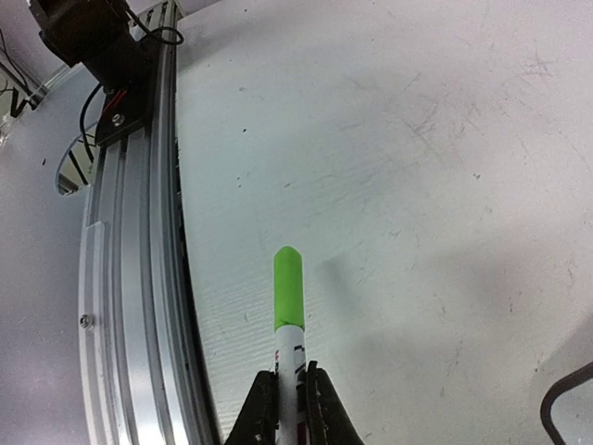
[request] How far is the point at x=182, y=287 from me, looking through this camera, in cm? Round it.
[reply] 21
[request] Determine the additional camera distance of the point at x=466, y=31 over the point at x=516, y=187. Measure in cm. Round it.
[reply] 7
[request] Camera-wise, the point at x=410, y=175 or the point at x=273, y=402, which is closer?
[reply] point at x=273, y=402
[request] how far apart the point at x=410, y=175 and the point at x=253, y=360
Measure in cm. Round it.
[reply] 15
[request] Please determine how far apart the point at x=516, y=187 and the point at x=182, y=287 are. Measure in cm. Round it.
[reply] 23
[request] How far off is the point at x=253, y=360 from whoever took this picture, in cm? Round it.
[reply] 17
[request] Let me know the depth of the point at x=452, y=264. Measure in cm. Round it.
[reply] 17
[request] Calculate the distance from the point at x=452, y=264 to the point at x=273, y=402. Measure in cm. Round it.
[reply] 13
